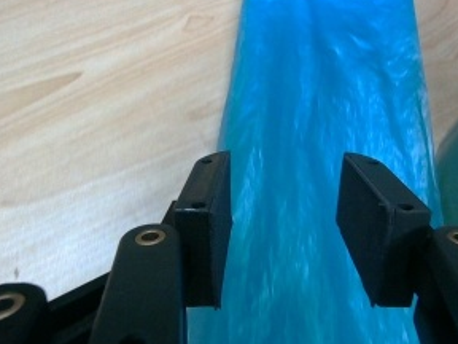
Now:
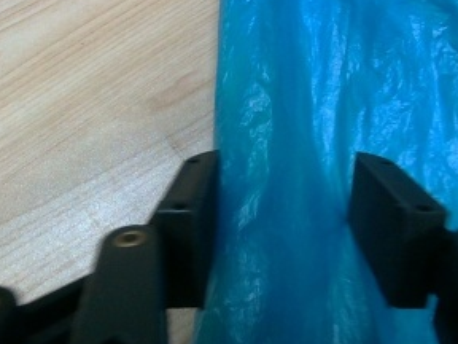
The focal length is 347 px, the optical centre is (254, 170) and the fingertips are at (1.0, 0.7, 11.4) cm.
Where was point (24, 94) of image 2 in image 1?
[101, 100]
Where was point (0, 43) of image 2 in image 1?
[85, 65]
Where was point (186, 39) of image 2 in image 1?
[216, 76]
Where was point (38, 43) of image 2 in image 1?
[112, 68]
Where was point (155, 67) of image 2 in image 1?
[193, 92]
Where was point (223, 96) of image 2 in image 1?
[234, 109]
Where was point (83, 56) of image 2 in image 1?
[144, 80]
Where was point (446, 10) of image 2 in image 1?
[380, 76]
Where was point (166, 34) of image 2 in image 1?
[201, 71]
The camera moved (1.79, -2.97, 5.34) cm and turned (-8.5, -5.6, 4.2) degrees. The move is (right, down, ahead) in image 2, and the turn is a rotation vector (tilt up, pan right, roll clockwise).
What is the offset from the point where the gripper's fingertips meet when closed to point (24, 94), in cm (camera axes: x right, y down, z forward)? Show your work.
Match in image 1: (101, 100)
Lens distortion: small
Without the rotation = (101, 100) rotated by (8.5, 5.6, -4.2) degrees = (128, 59)
Disparity in x = 128 − 24 = 104 px
Pixels from centre = 128 − 254 = -126 px
Depth = (focal length × move right − pixels from centre × move ahead) ÷ disparity = (347 × 1.79 − (-126) × 5.34) ÷ 104 = (621.13 − (-672.84)) ÷ 104 = 1293.97 ÷ 104 = 12.4 cm
Right of the camera = (x − centre x) × depth ÷ focal length = (24 − 254) × 12.4 ÷ 347 = -8.2 cm
Down from the camera = (y − centre y) × depth ÷ focal length = (94 − 170) × 12.4 ÷ 347 = -2.7 cm
Offset = (right, down, depth) − fingertips = (-8.2, -2.7, 12.4) − (1.0, 0.7, 11.4) = (-9.2, -3.4, 1.0) cm
Would the fingertips close on that exact spot? no
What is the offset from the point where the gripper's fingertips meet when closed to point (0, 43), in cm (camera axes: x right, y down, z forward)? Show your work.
Match in image 1: (85, 65)
Lens distortion: small
Without the rotation = (85, 65) rotated by (8.5, 5.6, -4.2) degrees = (108, 24)
Disparity in x = 108 − 0 = 108 px
Pixels from centre = 108 − 254 = -146 px
Depth = (focal length × move right − pixels from centre × move ahead) ÷ disparity = (347 × 1.79 − (-146) × 5.34) ÷ 108 = (621.13 − (-779.64)) ÷ 108 = 1400.77 ÷ 108 = 13.0 cm
Right of the camera = (x − centre x) × depth ÷ focal length = (0 − 254) × 13.0 ÷ 347 = -9.5 cm
Down from the camera = (y − centre y) × depth ÷ focal length = (43 − 170) × 13.0 ÷ 347 = -4.8 cm
Offset = (right, down, depth) − fingertips = (-9.5, -4.8, 13.0) − (1.0, 0.7, 11.4) = (-10.5, -5.5, 1.6) cm
Would the fingertips close on that exact spot? no
